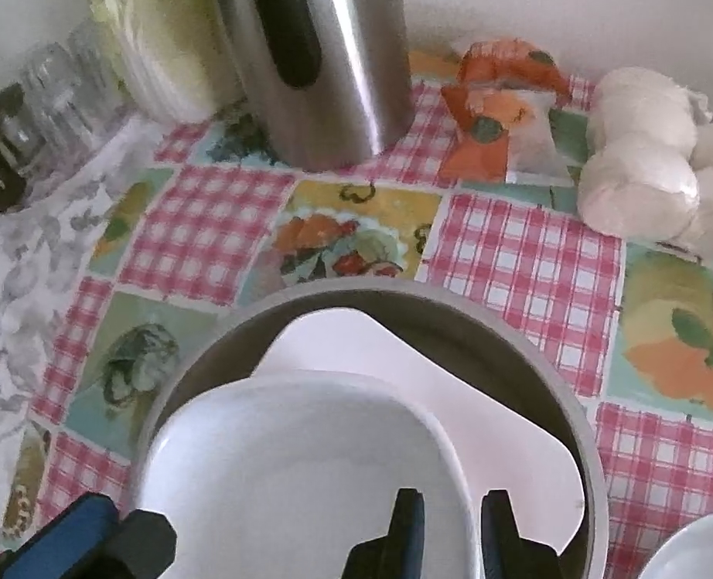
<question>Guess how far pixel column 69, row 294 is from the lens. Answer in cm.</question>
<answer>37.4 centimeters</answer>
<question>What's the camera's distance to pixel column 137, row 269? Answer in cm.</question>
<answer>36.3 centimeters</answer>
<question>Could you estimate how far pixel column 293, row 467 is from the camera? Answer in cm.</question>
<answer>17.5 centimeters</answer>
